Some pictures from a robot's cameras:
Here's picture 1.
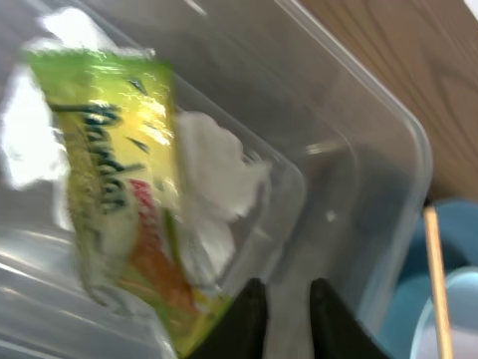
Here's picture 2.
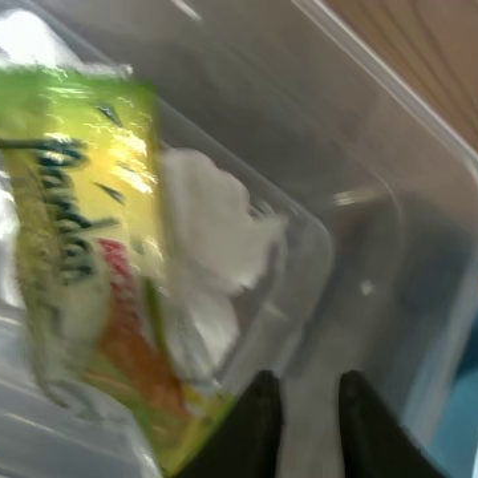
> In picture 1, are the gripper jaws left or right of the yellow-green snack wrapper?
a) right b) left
a
